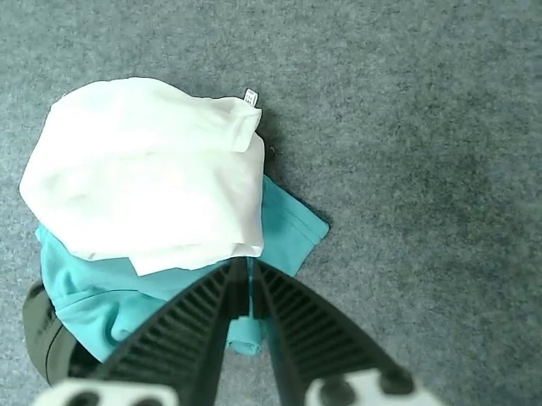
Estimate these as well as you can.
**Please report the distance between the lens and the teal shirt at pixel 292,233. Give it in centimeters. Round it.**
Roughly 27 centimeters.

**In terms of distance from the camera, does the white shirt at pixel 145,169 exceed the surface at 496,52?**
nope

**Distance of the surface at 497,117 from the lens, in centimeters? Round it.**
The depth is 27 centimeters.

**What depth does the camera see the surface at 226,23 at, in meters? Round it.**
Its depth is about 0.29 meters.

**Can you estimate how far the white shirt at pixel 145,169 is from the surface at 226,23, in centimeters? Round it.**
Estimated: 14 centimeters.

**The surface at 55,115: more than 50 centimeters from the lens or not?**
nope

